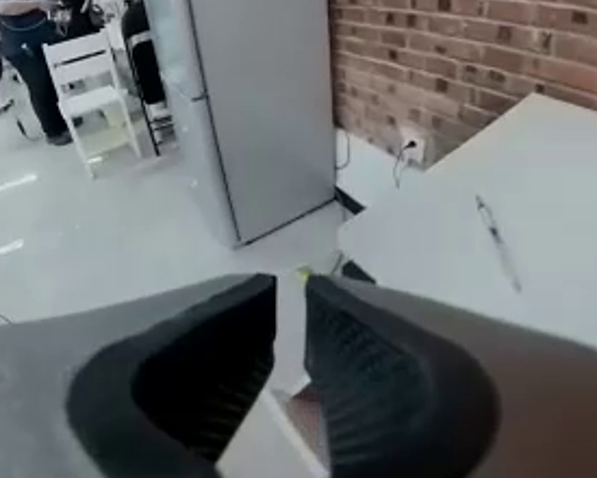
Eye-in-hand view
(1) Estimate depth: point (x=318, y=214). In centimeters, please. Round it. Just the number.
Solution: 155
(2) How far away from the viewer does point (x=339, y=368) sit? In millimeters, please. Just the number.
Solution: 109
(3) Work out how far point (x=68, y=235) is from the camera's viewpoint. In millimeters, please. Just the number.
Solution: 1561
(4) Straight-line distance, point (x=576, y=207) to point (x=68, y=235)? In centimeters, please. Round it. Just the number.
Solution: 196
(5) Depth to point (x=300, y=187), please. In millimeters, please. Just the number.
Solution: 1427
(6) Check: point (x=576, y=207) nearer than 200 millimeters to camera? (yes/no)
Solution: no
